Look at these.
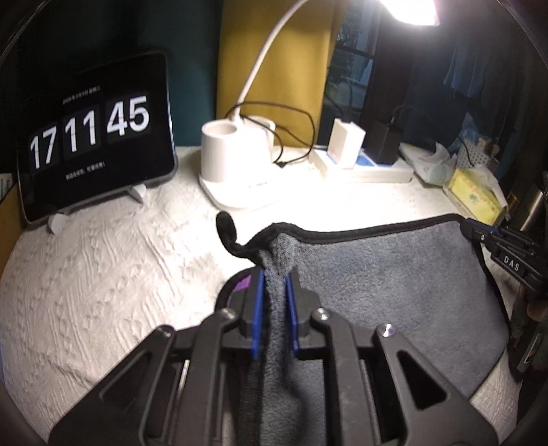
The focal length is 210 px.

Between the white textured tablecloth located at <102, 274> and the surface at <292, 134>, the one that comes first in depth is the white textured tablecloth located at <102, 274>.
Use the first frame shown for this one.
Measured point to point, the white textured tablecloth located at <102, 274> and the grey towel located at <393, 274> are 25.1 cm apart.
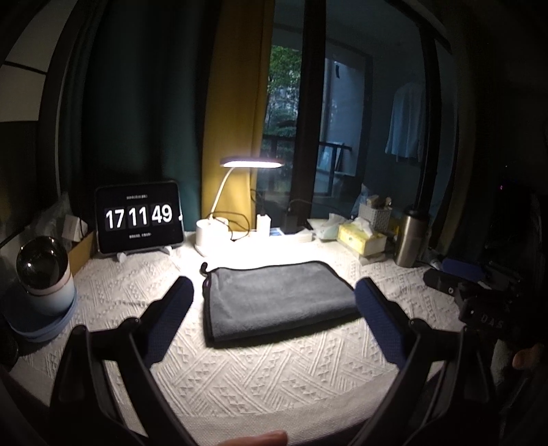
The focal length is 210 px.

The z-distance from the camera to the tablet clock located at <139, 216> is 47.8 cm.
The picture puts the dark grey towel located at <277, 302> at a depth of 37.0 cm.
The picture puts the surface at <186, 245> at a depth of 55.3 cm.
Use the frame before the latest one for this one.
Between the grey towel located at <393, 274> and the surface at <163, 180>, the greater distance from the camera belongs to the surface at <163, 180>.
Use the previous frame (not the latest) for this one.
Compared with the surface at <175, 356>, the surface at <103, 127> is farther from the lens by 11.6 cm.
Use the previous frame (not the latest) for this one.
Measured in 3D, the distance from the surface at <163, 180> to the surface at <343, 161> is 24.2 cm.
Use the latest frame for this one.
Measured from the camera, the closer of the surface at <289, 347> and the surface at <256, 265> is the surface at <289, 347>.
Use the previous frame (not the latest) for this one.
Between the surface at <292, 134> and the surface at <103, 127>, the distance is 26.9 cm.
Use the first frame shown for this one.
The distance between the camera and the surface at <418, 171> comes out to 32.1 cm.
